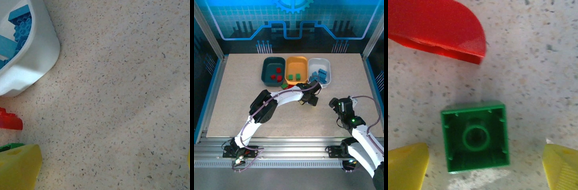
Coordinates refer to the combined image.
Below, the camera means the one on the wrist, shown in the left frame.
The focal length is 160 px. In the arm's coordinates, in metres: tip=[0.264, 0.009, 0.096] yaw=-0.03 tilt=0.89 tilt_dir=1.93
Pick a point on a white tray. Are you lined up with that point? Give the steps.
White tray: pixel (40, 53)
Going straight down, the gripper lands at: (149, 151)
Gap right in the image ~ -0.129 m
Gap up in the image ~ 0.127 m
Image right, in the arm's axes = (cos(yaw), sin(yaw)) = (cos(-0.03), sin(-0.03)) = (1.000, -0.030)
Image up, in the arm's axes = (-sin(yaw), cos(yaw)) = (0.030, 1.000)
Move = gap right * image right + gap up * image up = -0.129 * (1.000, -0.030) + 0.127 * (0.030, 1.000) = (-0.125, 0.131) m
Goal = tip + move = (0.264, 0.009) + (-0.125, 0.131) = (0.139, 0.140) m
Length of the move = sqrt((-0.125)**2 + 0.131**2) = 0.181 m
Lined up (within 0.02 m)? 0.181 >= 0.02, so no
